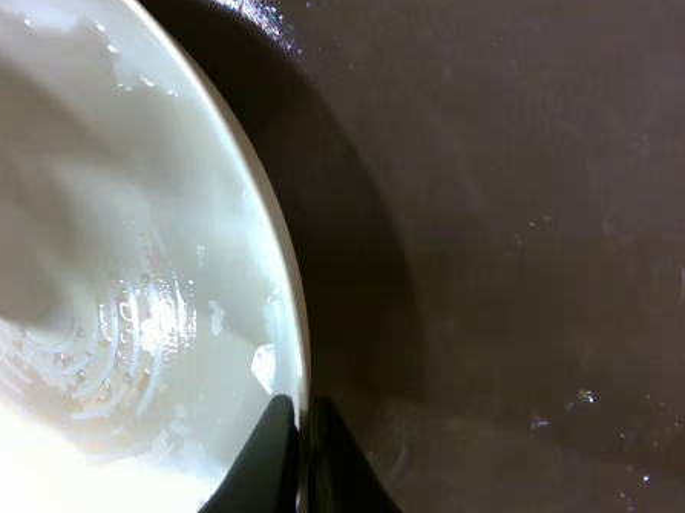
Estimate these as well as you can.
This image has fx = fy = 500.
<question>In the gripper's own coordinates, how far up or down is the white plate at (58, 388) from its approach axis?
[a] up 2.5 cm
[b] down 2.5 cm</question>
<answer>b</answer>
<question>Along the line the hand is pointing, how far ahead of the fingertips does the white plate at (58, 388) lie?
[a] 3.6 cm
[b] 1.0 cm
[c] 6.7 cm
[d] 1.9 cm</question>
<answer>a</answer>
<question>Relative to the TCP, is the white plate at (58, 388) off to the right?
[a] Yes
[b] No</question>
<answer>b</answer>
